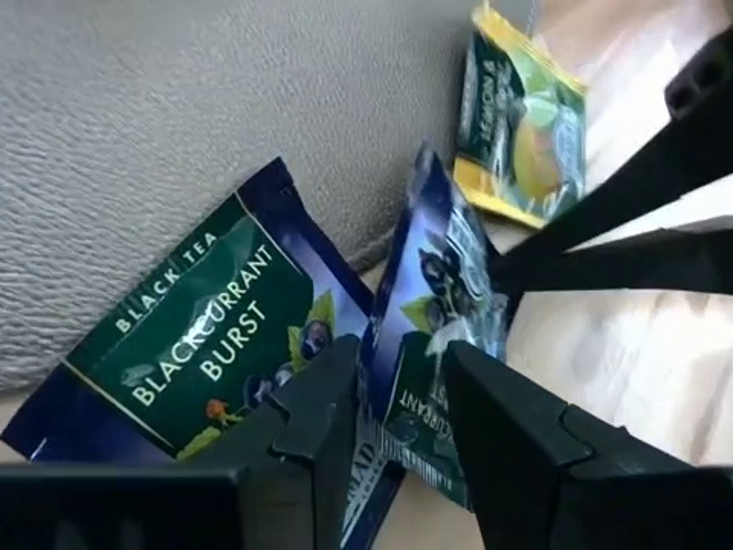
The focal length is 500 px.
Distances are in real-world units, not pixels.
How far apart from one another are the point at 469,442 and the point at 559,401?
0.067 ft

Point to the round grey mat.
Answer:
(57, 138)

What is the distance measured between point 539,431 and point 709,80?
0.119 meters

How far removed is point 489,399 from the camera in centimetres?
8.0

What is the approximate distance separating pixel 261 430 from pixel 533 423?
3.7cm

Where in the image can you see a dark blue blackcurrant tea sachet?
(429, 262)

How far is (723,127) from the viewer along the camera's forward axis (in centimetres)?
13.0

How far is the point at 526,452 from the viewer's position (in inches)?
2.68

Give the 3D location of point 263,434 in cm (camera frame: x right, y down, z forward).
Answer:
(-1.3, 2.0, 6.3)

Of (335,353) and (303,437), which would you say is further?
(335,353)

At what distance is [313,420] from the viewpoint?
0.068m

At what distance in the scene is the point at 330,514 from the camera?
74mm

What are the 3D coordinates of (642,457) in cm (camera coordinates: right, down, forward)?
(3.4, 2.2, 6.0)

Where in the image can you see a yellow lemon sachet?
[521,130]

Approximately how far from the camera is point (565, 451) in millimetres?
62

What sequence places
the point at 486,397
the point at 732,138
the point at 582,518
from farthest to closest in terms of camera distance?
the point at 732,138 → the point at 486,397 → the point at 582,518

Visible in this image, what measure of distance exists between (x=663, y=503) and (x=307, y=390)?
0.162ft

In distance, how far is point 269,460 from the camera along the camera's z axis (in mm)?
57

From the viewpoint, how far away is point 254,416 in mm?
68

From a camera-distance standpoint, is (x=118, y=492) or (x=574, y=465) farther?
(x=574, y=465)
